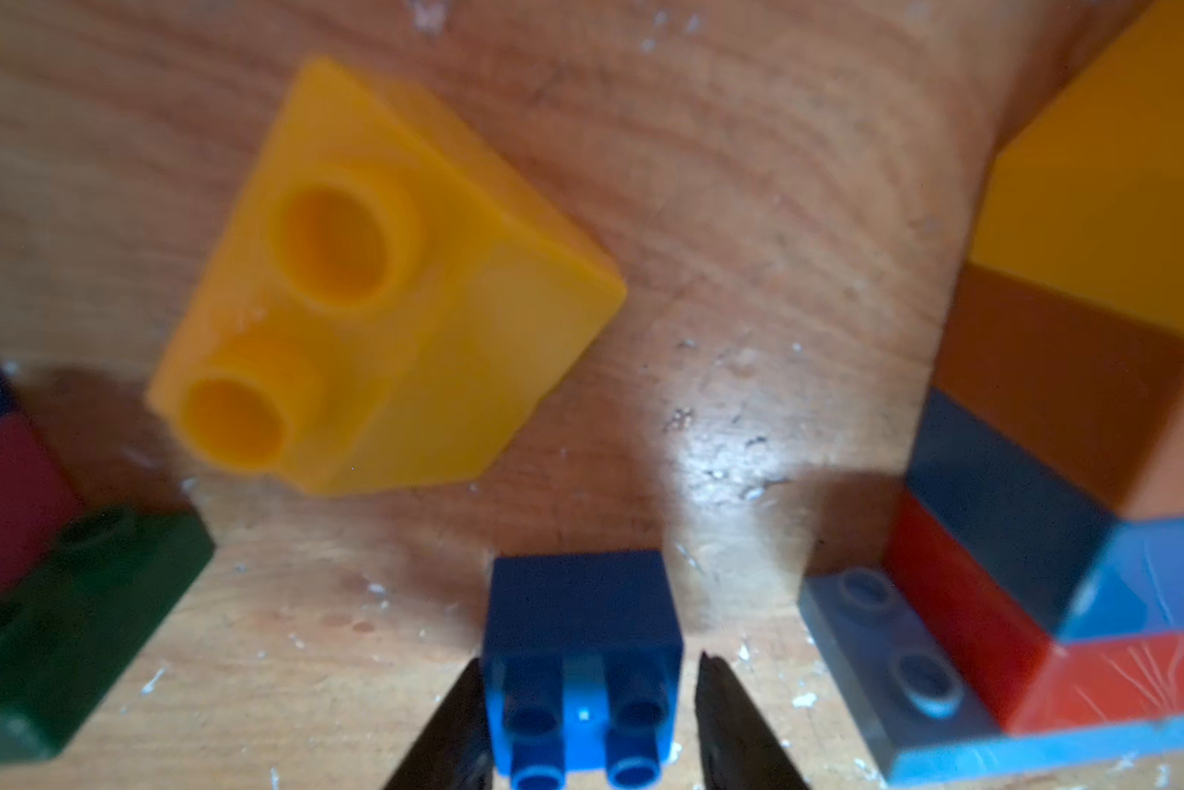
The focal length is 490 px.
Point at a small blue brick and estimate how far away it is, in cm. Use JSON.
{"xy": [582, 620], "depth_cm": 7.8}
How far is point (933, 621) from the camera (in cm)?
8.2
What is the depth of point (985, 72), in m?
0.061
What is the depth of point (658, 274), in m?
0.069
